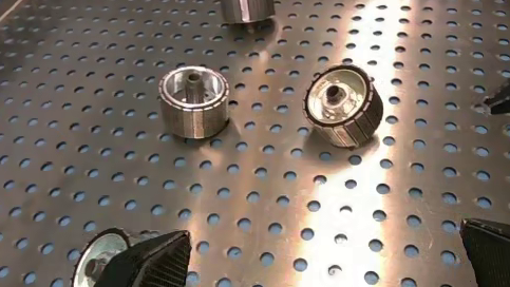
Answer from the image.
* **width (the shiny ribbed silver metal roller seen at <342, 100>) (cm):** 5
* **the shiny ribbed silver metal roller seen at <342, 100> depth (cm):** 25
